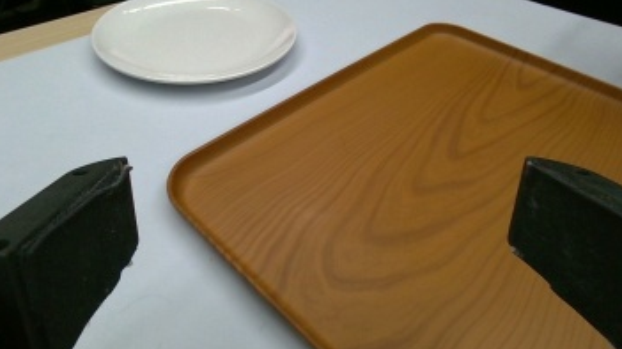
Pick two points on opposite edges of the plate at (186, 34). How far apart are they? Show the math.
True size ≈ 19.7 cm
Edges: (91, 36), (295, 36)
Apparent size = 295 - 91 = 204 px
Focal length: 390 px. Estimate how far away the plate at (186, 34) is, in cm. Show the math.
Distance = focal length · true size / apparent size = 390 · 19.7 / 204 = 37.7 cm
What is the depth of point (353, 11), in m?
0.475
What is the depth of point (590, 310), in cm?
7.3
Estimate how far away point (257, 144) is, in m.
0.288
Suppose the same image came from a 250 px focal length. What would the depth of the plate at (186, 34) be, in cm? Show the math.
Distance = focal length · true size / apparent size = 250 · 19.7 / 204 = 24.1 cm
